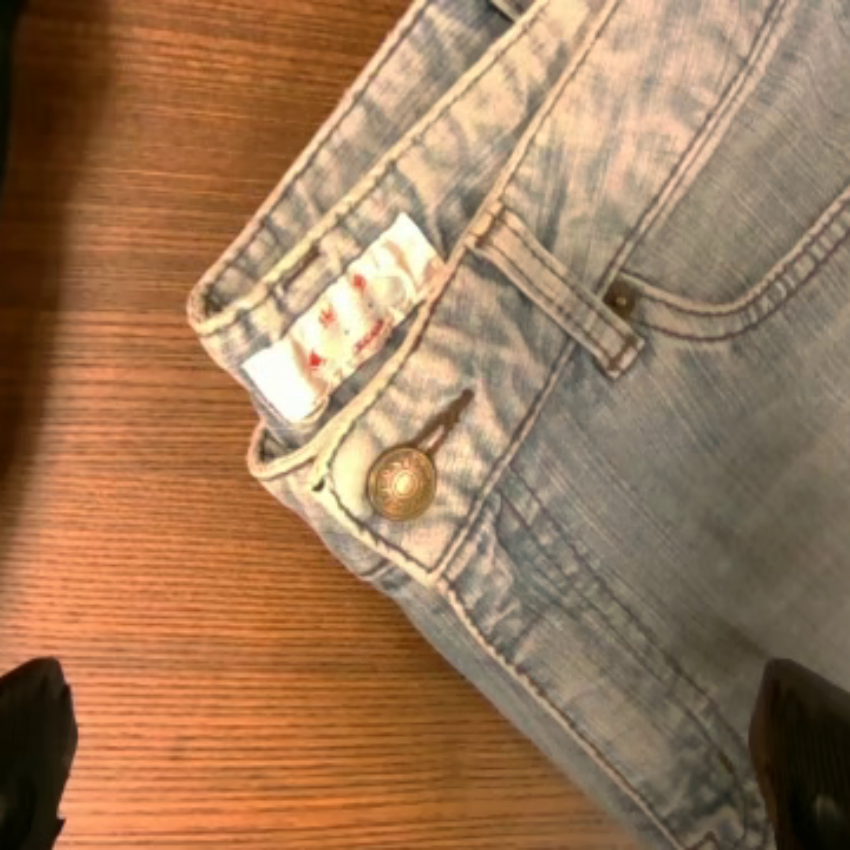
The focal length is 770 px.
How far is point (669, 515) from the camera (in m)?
0.211
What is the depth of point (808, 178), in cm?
20.9
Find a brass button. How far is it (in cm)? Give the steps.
Location: (404, 475)
Endpoints: (402, 447), (402, 520)
Size in the image = 520 - 447 = 73 px
Actual size: about 1.7 cm
Depth = focal length * actual size / size in the image = 770 * 1.7 / 73 = 17.9 cm
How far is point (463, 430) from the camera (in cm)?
18.8
